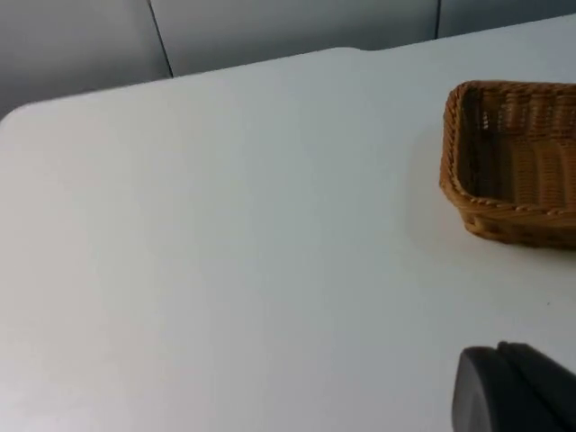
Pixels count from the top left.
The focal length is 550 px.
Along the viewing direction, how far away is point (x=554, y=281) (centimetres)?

Approximately 48.2 cm

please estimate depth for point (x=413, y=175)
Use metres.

Approximately 0.592 m

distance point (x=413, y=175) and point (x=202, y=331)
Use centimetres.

Approximately 27.6 cm

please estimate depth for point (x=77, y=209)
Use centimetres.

Approximately 62.1 cm

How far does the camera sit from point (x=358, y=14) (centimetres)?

Approximately 81.5 cm

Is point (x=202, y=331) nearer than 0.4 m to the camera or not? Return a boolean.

False

